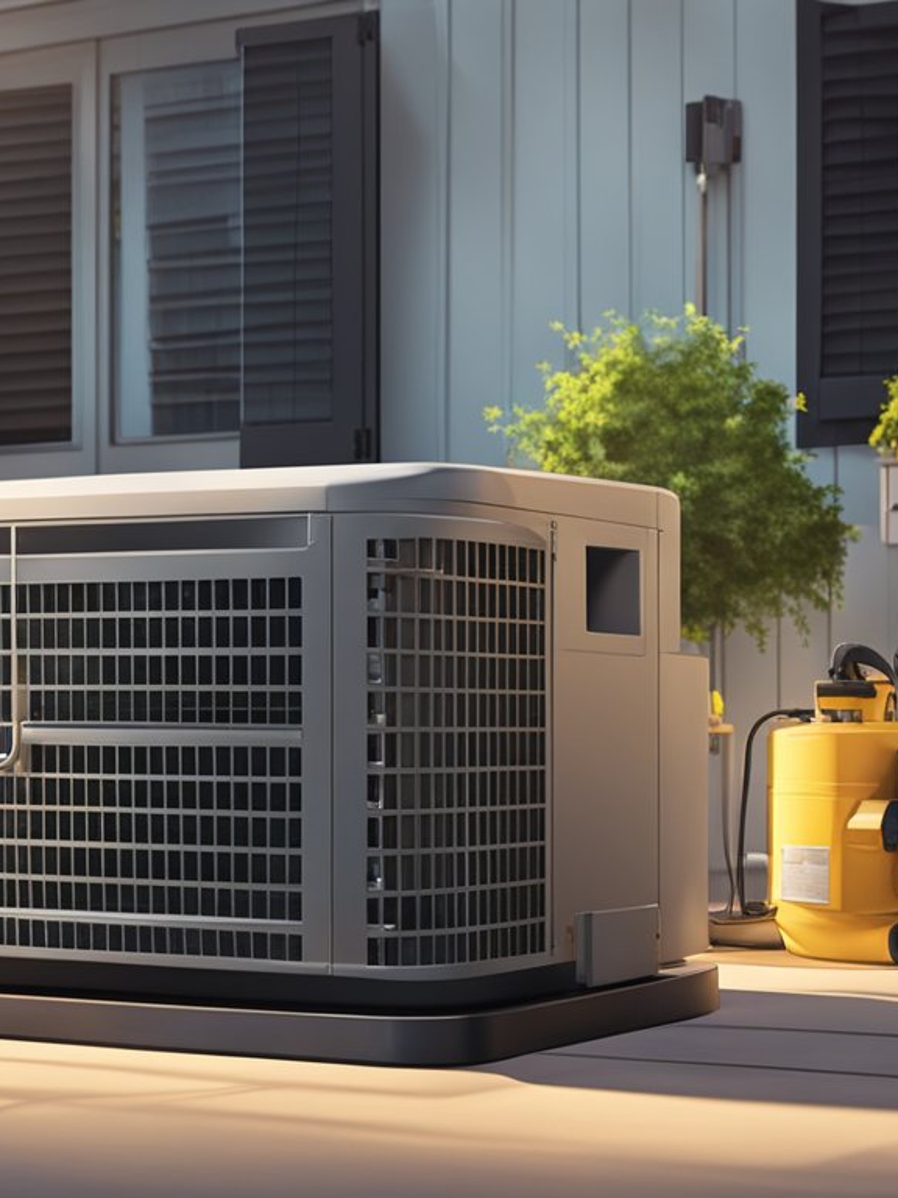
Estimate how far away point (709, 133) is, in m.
6.332
